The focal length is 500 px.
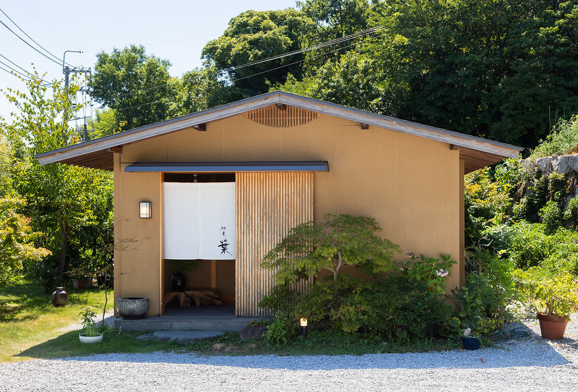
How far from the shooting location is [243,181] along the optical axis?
26.1 feet

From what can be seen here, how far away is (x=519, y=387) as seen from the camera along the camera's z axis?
16.5 ft

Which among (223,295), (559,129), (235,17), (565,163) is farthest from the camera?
(235,17)

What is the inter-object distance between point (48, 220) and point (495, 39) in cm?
1865

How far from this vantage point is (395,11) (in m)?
23.6

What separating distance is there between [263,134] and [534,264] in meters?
7.63

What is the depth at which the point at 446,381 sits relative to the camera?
5227mm

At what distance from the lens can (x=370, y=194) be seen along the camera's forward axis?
7.82 m

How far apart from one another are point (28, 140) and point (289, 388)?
371 inches

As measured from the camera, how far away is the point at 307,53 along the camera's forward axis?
29078 mm

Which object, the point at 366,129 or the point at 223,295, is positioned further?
the point at 223,295

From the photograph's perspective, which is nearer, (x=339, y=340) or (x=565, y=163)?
(x=339, y=340)

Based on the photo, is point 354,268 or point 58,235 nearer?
point 354,268

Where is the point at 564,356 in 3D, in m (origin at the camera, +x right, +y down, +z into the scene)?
(3.37, 1.96, 6.09)

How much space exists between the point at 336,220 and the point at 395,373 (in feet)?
8.00

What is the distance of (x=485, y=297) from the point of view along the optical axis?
22.9ft

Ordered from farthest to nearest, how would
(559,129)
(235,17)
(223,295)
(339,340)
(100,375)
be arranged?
1. (235,17)
2. (559,129)
3. (223,295)
4. (339,340)
5. (100,375)

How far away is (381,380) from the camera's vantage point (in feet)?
17.4

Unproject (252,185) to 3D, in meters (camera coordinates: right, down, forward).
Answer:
(-0.58, -0.16, 7.94)

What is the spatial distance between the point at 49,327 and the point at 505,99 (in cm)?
1791

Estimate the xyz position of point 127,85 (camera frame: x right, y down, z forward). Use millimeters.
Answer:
(-11019, -7521, 34000)

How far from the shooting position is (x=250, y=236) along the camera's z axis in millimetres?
7934

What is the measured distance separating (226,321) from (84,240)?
252 inches
